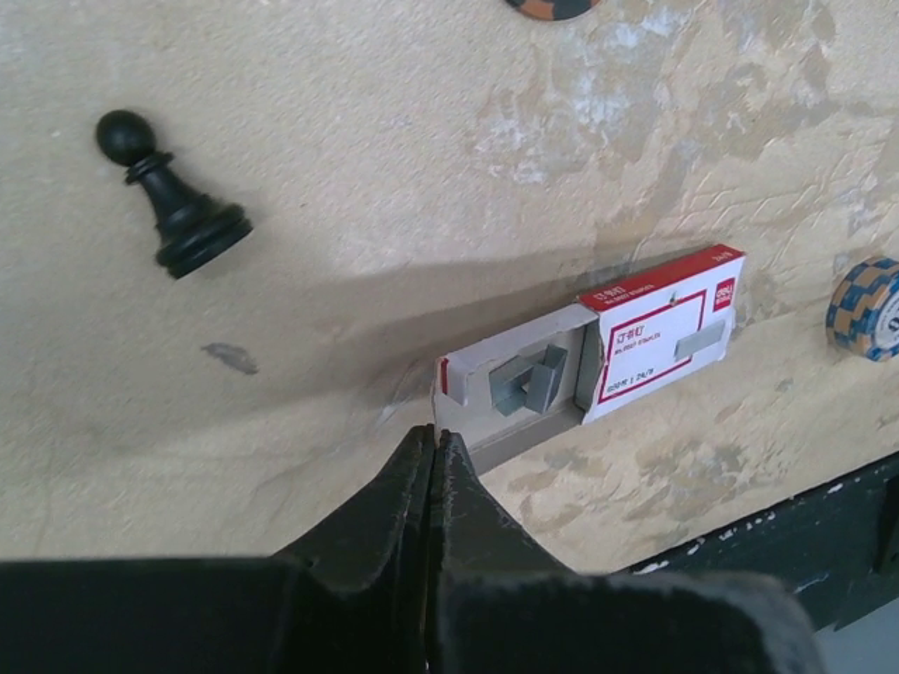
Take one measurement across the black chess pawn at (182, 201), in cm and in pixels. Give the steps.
Physical size ≈ 3.1 cm
Opposite edges: (140, 117), (211, 259)
Apparent size = √((211 − 140)² + (259 − 117)²) = 159 px
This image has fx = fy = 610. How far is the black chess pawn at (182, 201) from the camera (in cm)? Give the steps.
Distance from the camera = focal length × physical size ÷ apparent size = 610 × 3.1 ÷ 159 = 11.9 cm
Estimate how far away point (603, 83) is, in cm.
16.0
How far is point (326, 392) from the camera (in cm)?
16.6
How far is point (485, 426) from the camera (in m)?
0.162
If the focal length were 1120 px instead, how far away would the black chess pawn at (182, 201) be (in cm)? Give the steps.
Distance from the camera = focal length × physical size ÷ apparent size = 1120 × 3.1 ÷ 159 = 21.8 cm
